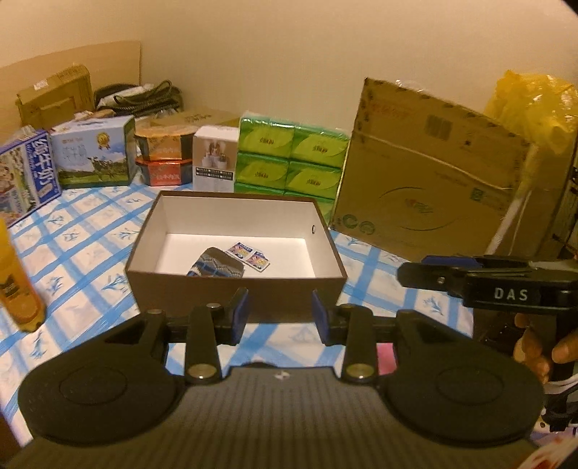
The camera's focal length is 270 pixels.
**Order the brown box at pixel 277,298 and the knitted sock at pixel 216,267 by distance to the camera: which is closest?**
brown box

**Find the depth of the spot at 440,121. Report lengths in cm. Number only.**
45.0

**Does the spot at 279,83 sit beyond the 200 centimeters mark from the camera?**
no

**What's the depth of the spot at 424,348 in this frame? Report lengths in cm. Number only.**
6.4

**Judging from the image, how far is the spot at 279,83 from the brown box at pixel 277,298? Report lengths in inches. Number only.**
41.7

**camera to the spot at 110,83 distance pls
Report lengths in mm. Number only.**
1266

